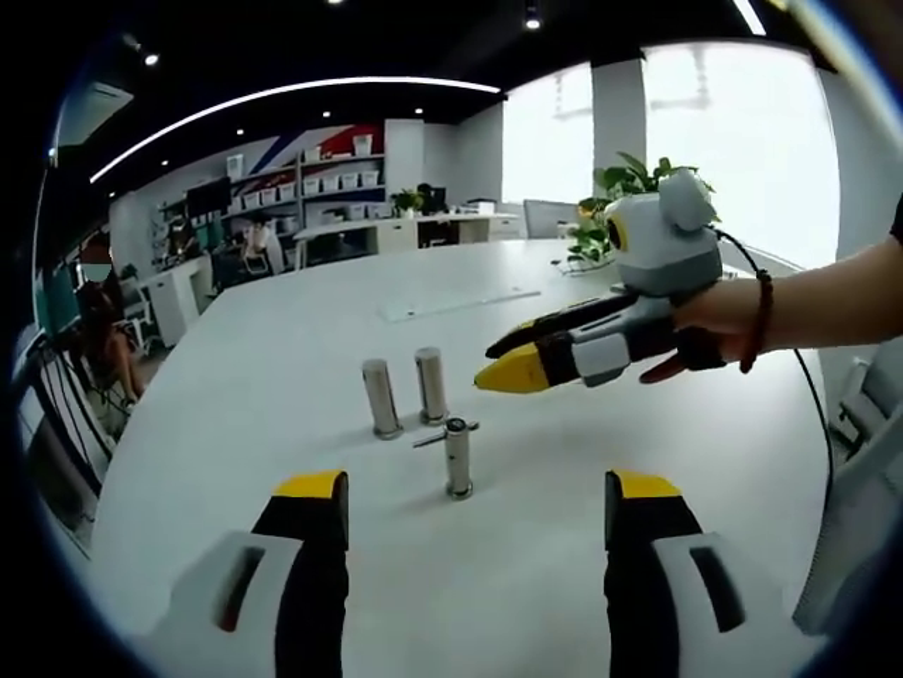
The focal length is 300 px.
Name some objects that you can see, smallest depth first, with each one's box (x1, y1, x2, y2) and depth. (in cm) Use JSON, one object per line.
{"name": "silver metal cylinder", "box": [444, 418, 473, 500], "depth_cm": 17.5}
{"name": "silver metal cylinder", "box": [415, 347, 447, 425], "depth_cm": 22.2}
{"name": "silver metal cylinder", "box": [363, 359, 404, 441], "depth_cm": 22.7}
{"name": "green potted plant", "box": [567, 151, 698, 268], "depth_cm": 69.1}
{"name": "office chair", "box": [523, 201, 578, 239], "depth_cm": 158.8}
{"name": "white desk", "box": [295, 213, 519, 270], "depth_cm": 267.9}
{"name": "green potted plant", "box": [391, 189, 423, 219], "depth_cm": 307.2}
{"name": "white storage bin", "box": [243, 192, 261, 209], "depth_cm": 355.3}
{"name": "white storage bin", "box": [278, 182, 296, 202], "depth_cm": 377.0}
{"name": "white storage bin", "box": [353, 134, 372, 157], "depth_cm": 409.9}
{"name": "white storage bin", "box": [340, 172, 358, 191], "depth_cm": 421.8}
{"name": "white storage bin", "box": [361, 170, 380, 188], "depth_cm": 440.9}
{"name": "white storage bin", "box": [349, 203, 367, 222], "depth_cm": 450.4}

